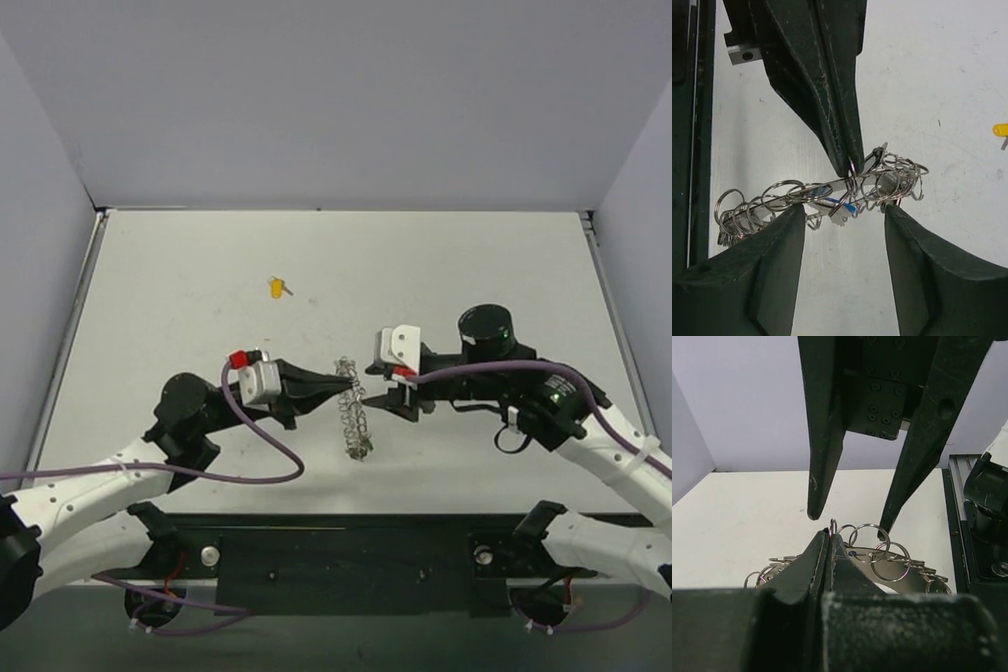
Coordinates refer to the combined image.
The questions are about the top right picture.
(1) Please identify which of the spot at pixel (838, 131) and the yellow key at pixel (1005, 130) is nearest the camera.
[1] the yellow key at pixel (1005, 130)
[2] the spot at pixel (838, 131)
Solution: [2] the spot at pixel (838, 131)
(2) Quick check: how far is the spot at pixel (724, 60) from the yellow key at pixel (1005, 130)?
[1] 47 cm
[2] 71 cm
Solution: [1] 47 cm
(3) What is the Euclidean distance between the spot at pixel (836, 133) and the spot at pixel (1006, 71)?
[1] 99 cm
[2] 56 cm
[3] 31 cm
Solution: [2] 56 cm
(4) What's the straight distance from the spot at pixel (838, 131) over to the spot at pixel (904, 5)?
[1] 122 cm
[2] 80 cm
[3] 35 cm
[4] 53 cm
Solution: [4] 53 cm
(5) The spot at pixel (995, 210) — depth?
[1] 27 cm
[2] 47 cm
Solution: [2] 47 cm
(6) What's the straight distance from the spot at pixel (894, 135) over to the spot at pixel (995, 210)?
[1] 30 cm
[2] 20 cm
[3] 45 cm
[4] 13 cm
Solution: [2] 20 cm
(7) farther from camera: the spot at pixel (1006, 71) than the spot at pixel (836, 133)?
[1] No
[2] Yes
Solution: [2] Yes
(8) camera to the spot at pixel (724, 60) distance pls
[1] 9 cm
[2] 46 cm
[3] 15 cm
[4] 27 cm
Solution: [2] 46 cm
